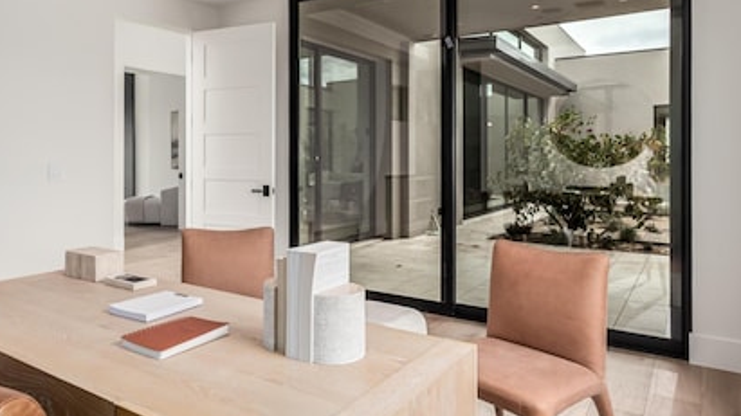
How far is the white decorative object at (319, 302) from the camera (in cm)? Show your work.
Opposite edges: (326, 241), (325, 365)
Physical span: about 28.3 cm
Apparent span = sqrt((326 - 325)^2 + (365 - 241)^2) = 124 px
Focal length: about 570 px
Depth = focal length * physical span / apparent span = 570 * 28.3 / 124 = 130.1 cm
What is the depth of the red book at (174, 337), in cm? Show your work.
Opposite edges: (128, 350), (224, 322)
Physical span: about 25.2 cm
Apparent span = sqrt((224 - 128)^2 + (350 - 322)^2) = 100 px
Depth = focal length * physical span / apparent span = 570 * 25.2 / 100 = 143.6 cm
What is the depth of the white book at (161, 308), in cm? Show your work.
Opposite edges: (117, 316), (198, 296)
Physical span: about 25.0 cm
Apparent span = sqrt((198 - 117)^2 + (316 - 296)^2) = 83 px
Depth = focal length * physical span / apparent span = 570 * 25.0 / 83 = 171.7 cm
